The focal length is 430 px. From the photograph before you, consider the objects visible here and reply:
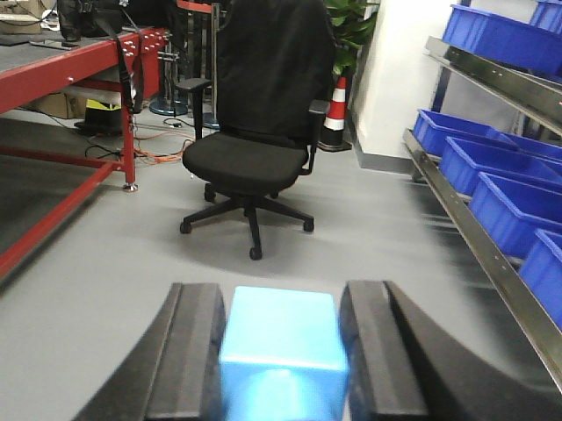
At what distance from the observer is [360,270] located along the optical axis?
6.107 feet

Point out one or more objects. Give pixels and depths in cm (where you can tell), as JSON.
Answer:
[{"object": "red-white cone", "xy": [334, 110]}, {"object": "light blue block", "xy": [281, 346], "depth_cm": 9.4}]

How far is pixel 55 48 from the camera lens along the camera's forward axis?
163.1cm

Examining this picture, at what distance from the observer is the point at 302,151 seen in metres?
1.97

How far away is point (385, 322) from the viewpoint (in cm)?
9.9

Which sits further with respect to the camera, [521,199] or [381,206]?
[381,206]

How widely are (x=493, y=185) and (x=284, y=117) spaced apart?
0.92m

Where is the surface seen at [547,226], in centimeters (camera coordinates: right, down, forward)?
(85.7, 9.5, 141.5)

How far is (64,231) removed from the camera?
1912 millimetres

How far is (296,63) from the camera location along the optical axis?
1929mm

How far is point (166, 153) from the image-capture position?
2.73 m

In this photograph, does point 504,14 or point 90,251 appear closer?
point 90,251

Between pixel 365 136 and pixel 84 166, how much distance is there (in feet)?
5.37

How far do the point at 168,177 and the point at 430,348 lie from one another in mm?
2460

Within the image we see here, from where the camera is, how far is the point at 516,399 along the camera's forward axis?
0.235 ft

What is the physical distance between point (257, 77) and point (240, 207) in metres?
0.60

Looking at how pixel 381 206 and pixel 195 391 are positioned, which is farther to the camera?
pixel 381 206

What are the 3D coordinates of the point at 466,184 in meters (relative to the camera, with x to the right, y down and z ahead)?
(0.767, -0.052, 1.808)
